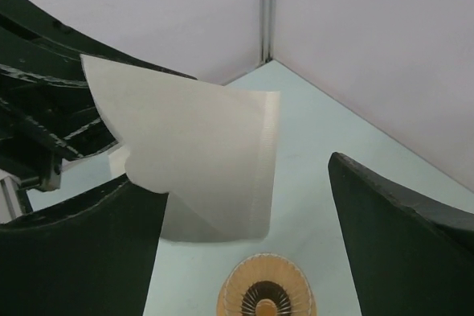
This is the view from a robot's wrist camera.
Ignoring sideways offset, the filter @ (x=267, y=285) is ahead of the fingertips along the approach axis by 9 millimetres.
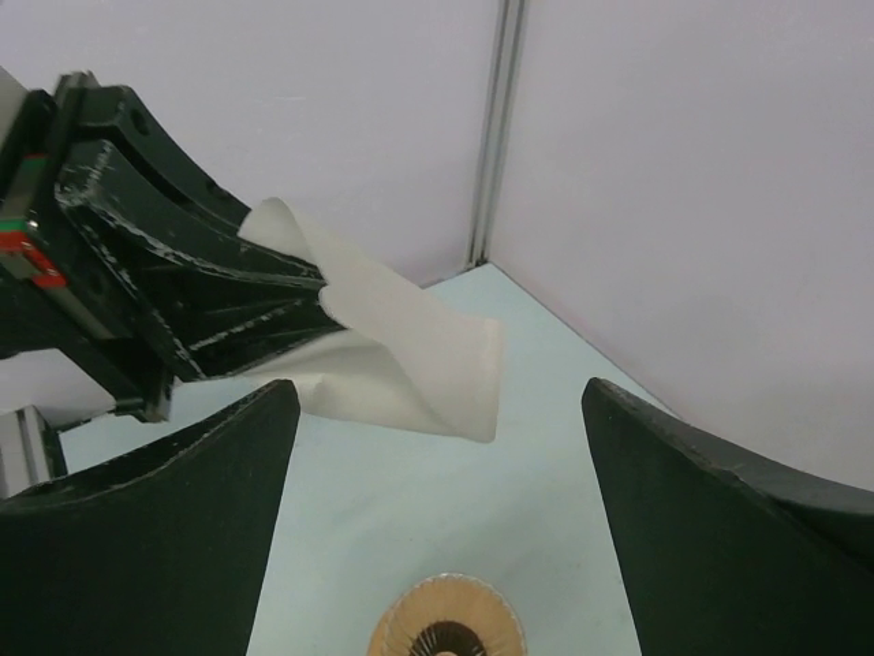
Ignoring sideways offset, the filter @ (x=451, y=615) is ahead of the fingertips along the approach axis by 7 millimetres.
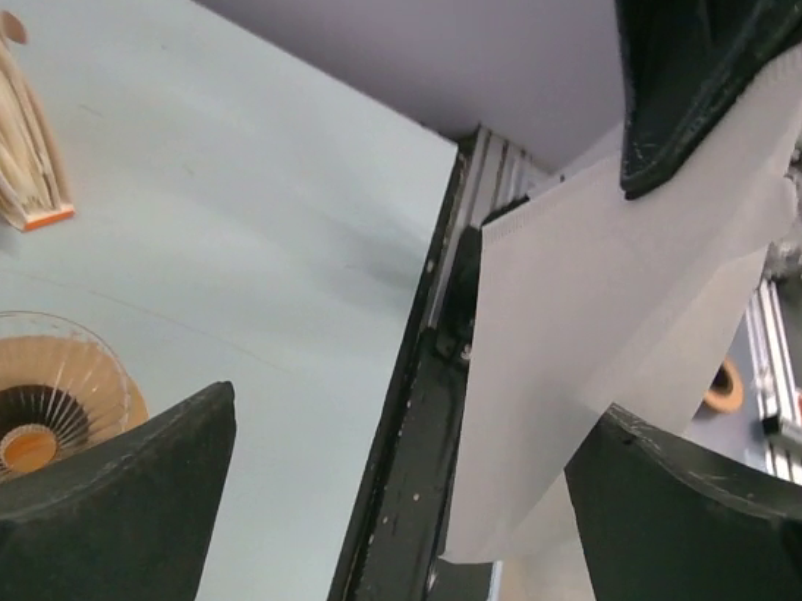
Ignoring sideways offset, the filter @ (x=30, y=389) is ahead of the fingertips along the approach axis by 89 millimetres.
